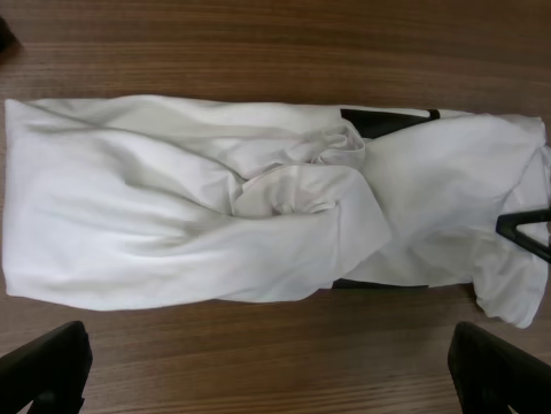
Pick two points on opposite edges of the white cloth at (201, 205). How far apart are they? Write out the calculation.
Actual size ≈ 36.4 cm
Edge pixels: (6, 198), (497, 217)
Apparent size = √((497 - 6)² + (217 - 198)²) = 491 px
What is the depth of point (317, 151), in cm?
27.0
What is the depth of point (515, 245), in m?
0.319
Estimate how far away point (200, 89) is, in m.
0.263
